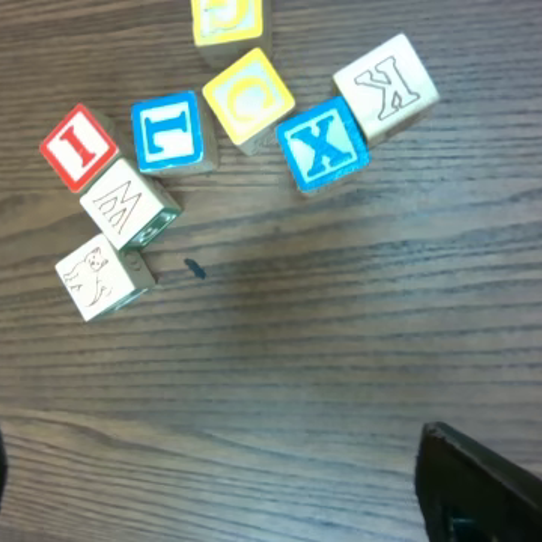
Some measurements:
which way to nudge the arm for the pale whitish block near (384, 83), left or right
Right
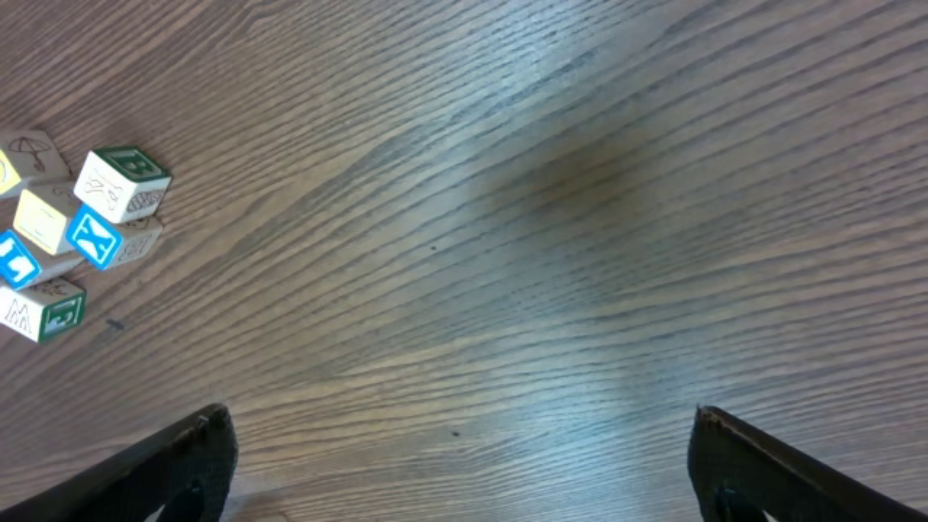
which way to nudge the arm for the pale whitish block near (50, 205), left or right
Left
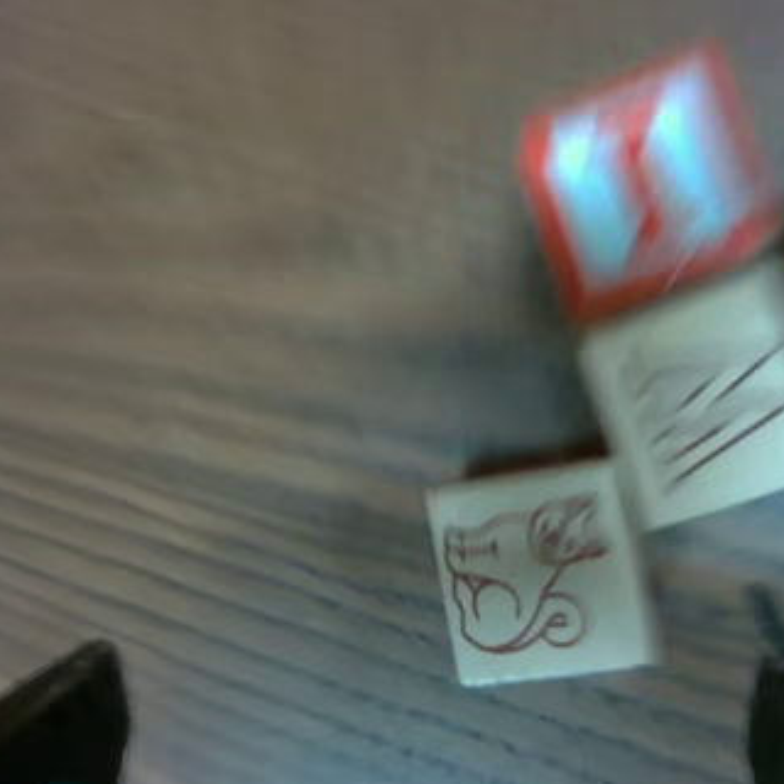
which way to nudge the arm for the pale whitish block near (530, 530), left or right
Right
